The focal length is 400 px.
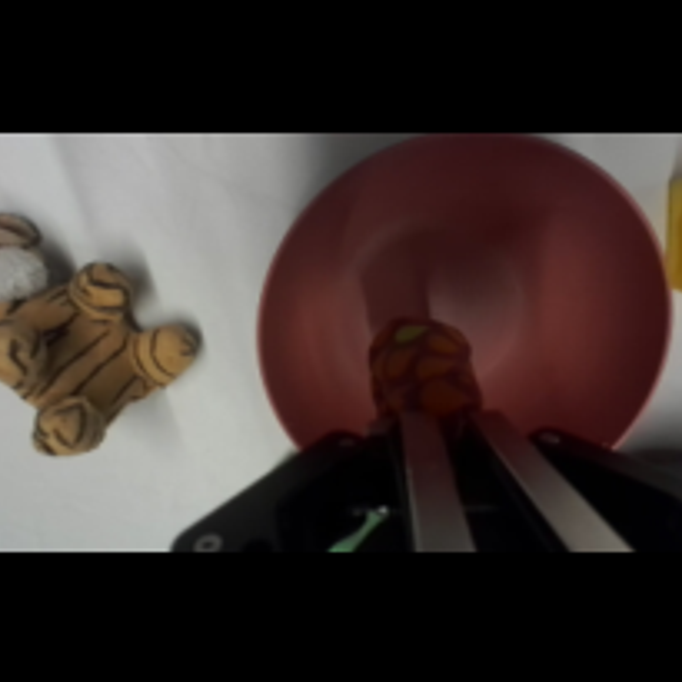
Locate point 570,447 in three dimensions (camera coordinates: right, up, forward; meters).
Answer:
(0.058, -0.027, 0.101)

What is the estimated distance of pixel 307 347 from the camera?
20.7 centimetres

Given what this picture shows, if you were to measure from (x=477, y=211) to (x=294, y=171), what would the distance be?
96 millimetres

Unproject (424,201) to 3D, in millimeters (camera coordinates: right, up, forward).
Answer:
(40, 68, 196)

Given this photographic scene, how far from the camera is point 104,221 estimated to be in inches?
8.98

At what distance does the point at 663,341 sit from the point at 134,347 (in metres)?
0.26

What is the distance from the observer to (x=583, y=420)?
19.9cm

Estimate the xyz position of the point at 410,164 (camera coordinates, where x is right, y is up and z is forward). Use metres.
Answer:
(0.028, 0.071, 0.164)

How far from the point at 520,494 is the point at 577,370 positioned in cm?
15.0

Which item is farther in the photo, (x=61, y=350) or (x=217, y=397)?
(x=217, y=397)

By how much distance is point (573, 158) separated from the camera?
0.489 ft

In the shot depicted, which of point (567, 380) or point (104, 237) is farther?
point (104, 237)

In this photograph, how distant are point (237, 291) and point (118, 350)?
75 mm

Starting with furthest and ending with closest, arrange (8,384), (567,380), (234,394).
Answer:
(234,394)
(567,380)
(8,384)

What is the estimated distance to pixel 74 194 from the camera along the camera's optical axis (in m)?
0.23

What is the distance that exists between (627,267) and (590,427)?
77mm

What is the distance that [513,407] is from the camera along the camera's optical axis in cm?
22.3

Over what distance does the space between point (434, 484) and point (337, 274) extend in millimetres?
145

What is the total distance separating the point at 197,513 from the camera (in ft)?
0.95

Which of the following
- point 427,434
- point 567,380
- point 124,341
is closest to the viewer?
point 427,434

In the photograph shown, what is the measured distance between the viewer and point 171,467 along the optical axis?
0.912 ft

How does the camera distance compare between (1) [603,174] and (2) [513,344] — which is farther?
(2) [513,344]

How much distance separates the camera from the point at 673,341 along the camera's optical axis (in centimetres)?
22.5
